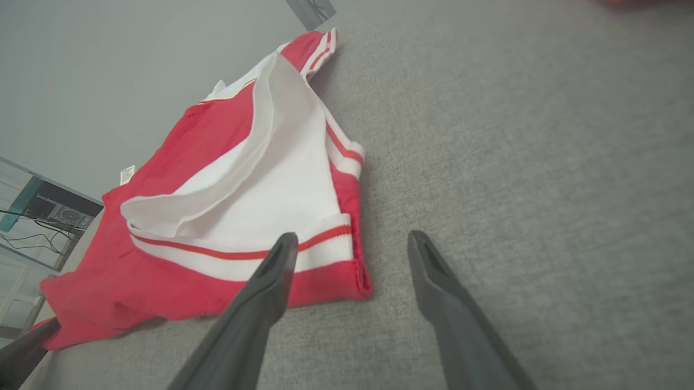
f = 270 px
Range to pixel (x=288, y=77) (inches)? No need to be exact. ~6in
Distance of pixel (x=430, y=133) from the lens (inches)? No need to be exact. ~5in
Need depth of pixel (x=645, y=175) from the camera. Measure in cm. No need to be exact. ~7cm
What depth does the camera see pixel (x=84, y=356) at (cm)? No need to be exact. ~21cm
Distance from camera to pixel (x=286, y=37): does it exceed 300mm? yes
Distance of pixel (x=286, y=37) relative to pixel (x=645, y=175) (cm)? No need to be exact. ~64cm
